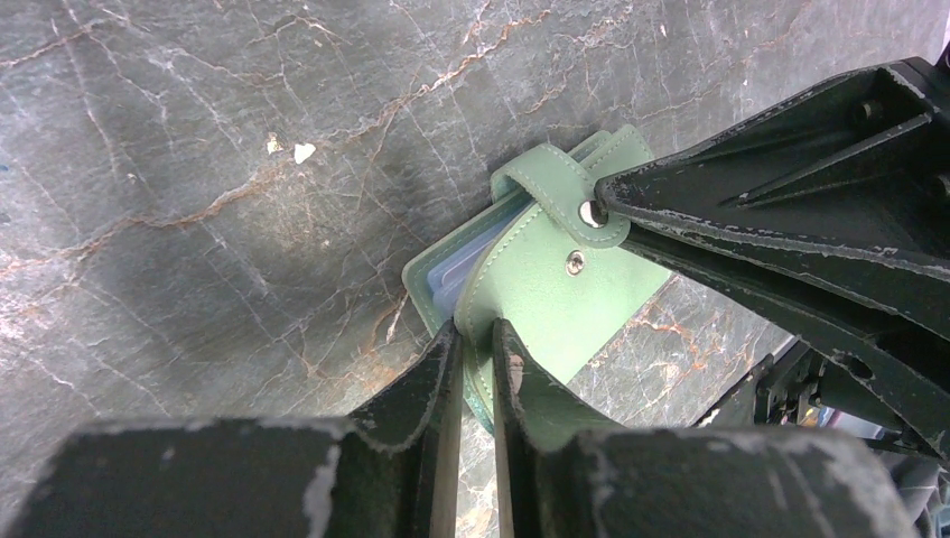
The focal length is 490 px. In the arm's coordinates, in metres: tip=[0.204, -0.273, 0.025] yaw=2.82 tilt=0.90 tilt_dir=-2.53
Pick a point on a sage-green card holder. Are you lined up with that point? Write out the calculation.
Sage-green card holder: at (556, 280)
Spot straight below the gripper: (442, 316)
Error right in the picture ≈ 0.028 m
Error up in the picture ≈ 0.014 m
Picture right, in the arm's axes = (cos(yaw), sin(yaw)) = (cos(2.82), sin(2.82)) = (-0.949, 0.316)
Picture up, in the arm's axes = (-sin(yaw), cos(yaw)) = (-0.316, -0.949)
Move = error right * picture right + error up * picture up = 0.028 * (-0.949, 0.316) + 0.014 * (-0.316, -0.949) = (-0.031, -0.004) m
Target = tip + move = (0.204, -0.273) + (-0.031, -0.004) = (0.173, -0.277) m
Length of the move = sqrt((-0.031)^2 + (-0.004)^2) = 0.031 m
Lined up (within 0.02 m)? 0.031 >= 0.02, so no
